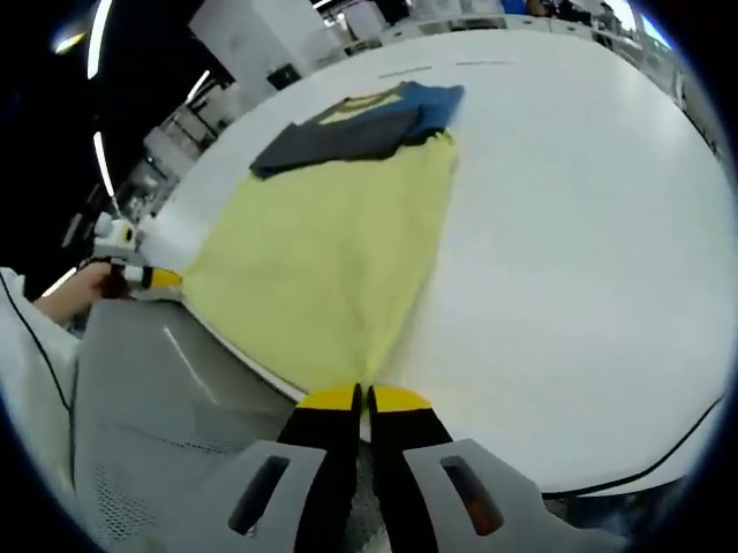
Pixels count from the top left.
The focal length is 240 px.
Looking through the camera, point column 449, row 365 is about 11.6 centimeters away.
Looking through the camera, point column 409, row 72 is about 36.6 centimeters away.
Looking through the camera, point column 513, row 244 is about 12.9 centimeters away.
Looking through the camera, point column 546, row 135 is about 15.2 centimeters away.
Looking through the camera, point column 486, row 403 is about 9.8 centimeters away.
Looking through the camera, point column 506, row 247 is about 13.1 centimeters away.
